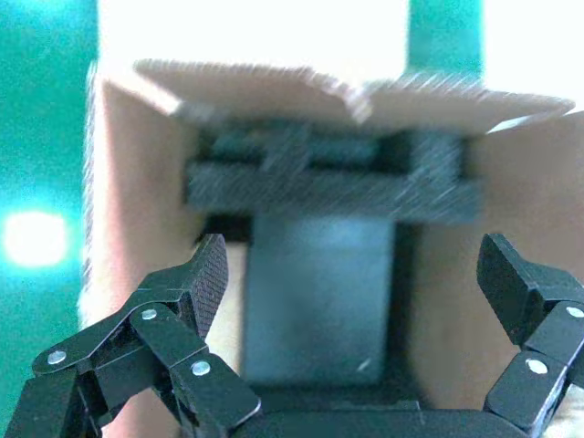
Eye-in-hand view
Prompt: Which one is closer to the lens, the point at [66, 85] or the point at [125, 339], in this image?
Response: It looks like the point at [125, 339] is nearer.

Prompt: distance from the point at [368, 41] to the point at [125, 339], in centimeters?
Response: Somewhere around 42.1 cm.

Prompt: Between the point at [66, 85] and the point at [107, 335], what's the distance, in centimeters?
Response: Around 39.1 cm.

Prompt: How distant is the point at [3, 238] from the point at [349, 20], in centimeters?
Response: That's roughly 42.1 cm.

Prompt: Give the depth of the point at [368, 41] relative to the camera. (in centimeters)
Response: 43.7 cm.

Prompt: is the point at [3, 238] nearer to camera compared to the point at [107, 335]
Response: No

